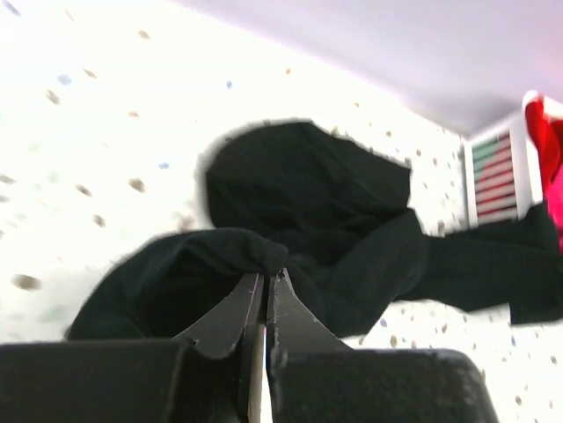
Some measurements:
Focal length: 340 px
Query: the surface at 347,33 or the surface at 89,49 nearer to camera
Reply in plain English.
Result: The surface at 89,49 is the nearer one.
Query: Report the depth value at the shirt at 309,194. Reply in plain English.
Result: Estimated at 47.8 cm.
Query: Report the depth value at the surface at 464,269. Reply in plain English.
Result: Around 49.5 cm.
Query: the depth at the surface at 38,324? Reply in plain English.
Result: It's roughly 33.8 cm from the lens.
